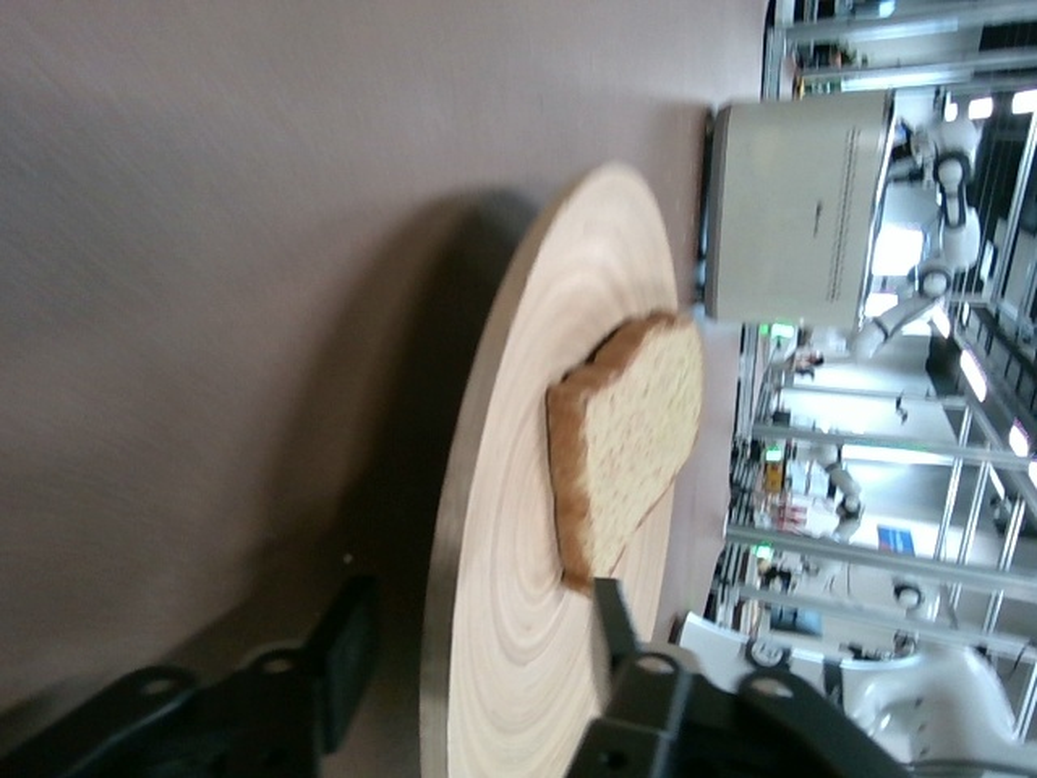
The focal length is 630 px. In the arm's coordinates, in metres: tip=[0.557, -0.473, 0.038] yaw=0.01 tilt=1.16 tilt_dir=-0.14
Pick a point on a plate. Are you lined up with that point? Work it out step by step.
Plate: at (519, 535)
Spot straight below the gripper: (349, 599)
Error right in the picture ≈ 0.089 m
Error up in the picture ≈ -0.016 m, after correcting for the viewing angle (in raw pixels, the point is above the landing spot)
Picture right, in the arm's axes = (cos(yaw), sin(yaw)) = (cos(0.01), sin(0.01)) = (1.000, 0.010)
Picture up, in the arm's axes = (-sin(yaw), cos(yaw)) = (-0.010, 1.000)
Move = error right · picture right + error up · picture up = 0.089 · (1.000, 0.010) + (-0.016) · (-0.010, 1.000) = (0.089, -0.015) m
New position = tip + move = (0.557, -0.473) + (0.089, -0.015) = (0.646, -0.488) m
Distance to move = √(0.089² + (-0.015)²) = 0.090 m
Lined up (within 0.02 m)? 0.090 ≥ 0.02, so no
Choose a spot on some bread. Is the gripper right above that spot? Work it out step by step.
Bread: at (624, 446)
Spot straight below the gripper: (349, 599)
Error right in the picture ≈ 0.162 m
Error up in the picture ≈ 0.003 m
Picture right, in the arm's axes = (cos(yaw), sin(yaw)) = (cos(0.01), sin(0.01)) = (1.000, 0.010)
Picture up, in the arm's axes = (-sin(yaw), cos(yaw)) = (-0.010, 1.000)
Move = error right · picture right + error up · picture up = 0.162 · (1.000, 0.010) + 0.003 · (-0.010, 1.000) = (0.162, 0.005) m
New position = tip + move = (0.557, -0.473) + (0.162, 0.005) = (0.719, -0.468) m
Distance to move = √(0.162² + 0.005²) = 0.162 m
Lined up (within 0.02 m)? 0.162 ≥ 0.02, so no
